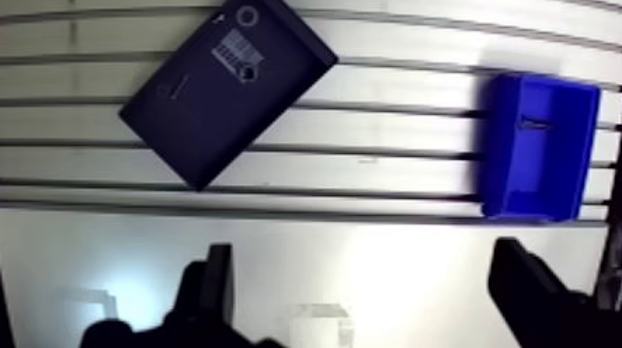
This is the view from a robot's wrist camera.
| point (277,232) distance from lens | 0.613 m |
| point (13,0) distance from lens | 0.538 m |
| point (462,329) distance from lens | 0.657 m |
| point (148,333) distance from lens | 0.121 m |
| point (164,173) distance from lens | 0.601 m |
| point (531,7) distance from lens | 0.569 m |
| point (478,124) observed depth | 0.603 m |
| 3D distance between point (13,0) and point (531,7) | 0.603 m |
